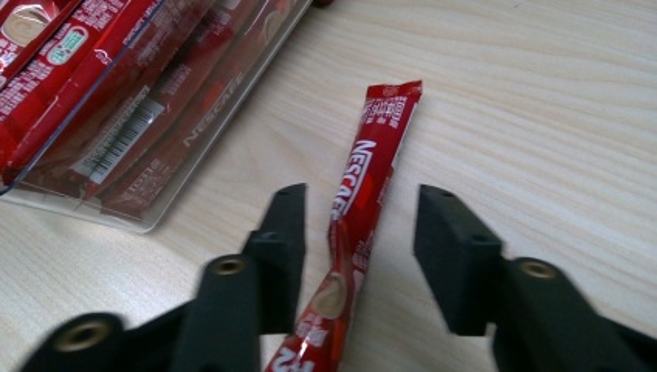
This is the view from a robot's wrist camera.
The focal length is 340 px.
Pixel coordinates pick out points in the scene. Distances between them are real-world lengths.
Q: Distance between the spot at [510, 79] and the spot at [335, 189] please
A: 10.1 centimeters
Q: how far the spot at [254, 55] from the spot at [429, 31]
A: 9.6 centimeters
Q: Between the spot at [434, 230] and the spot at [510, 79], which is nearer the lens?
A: the spot at [434, 230]
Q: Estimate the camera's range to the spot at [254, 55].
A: 14.4 centimeters
